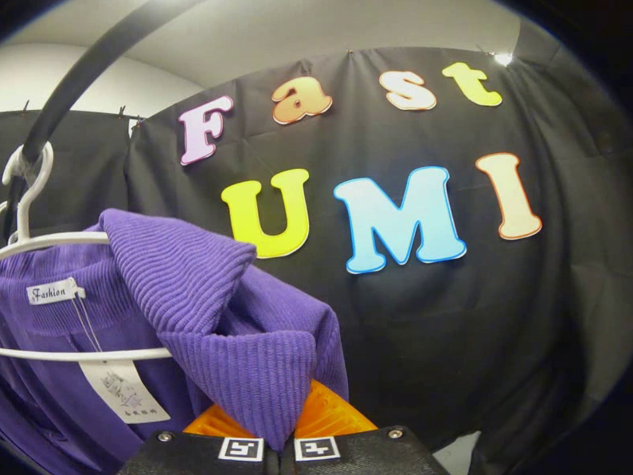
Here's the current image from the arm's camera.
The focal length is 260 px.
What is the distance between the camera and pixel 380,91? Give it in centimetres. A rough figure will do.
75

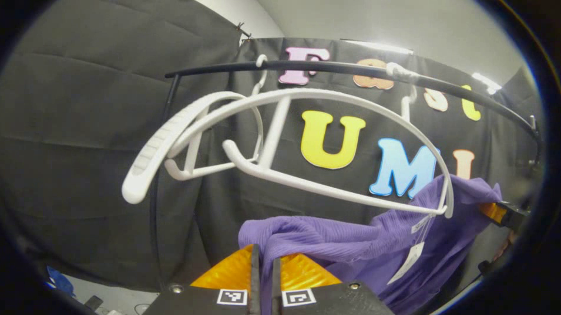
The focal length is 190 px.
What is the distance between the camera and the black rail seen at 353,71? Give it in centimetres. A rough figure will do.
22

